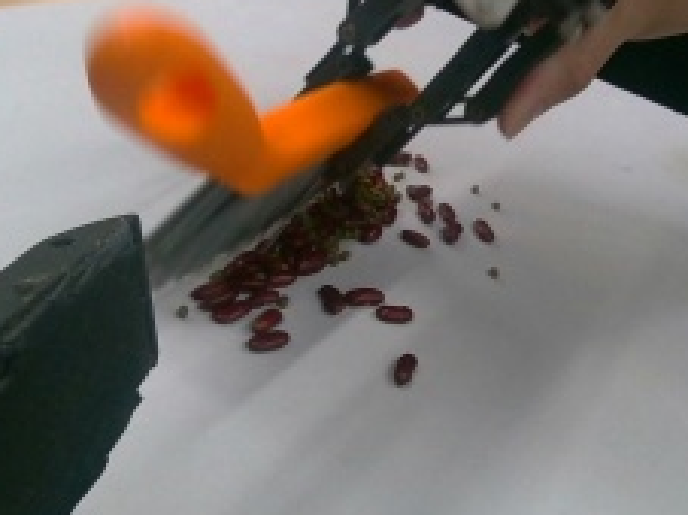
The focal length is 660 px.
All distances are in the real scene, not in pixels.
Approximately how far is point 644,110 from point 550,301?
0.312 m

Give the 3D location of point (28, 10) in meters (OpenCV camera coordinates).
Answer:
(-0.203, -0.161, 0.439)

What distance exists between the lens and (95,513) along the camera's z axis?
0.191 meters

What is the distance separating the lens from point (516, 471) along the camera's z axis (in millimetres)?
227

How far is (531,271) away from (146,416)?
193 mm

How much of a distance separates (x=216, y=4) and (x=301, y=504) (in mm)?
431

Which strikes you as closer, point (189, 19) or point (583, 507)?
point (583, 507)

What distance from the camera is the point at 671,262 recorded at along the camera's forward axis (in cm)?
35.5

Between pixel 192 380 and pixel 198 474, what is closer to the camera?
pixel 198 474

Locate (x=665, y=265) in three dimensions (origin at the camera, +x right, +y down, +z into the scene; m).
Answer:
(0.178, 0.004, 0.349)

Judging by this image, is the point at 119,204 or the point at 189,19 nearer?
the point at 119,204

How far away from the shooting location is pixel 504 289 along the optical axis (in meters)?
0.306

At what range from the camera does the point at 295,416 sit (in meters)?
0.228

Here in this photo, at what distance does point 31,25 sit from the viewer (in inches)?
16.72

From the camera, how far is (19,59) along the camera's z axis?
15.25 inches

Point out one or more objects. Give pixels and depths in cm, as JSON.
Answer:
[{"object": "red kidney beans", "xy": [286, 274], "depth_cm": 28.4}]

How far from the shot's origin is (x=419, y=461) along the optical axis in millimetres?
223

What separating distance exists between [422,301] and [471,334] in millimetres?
26
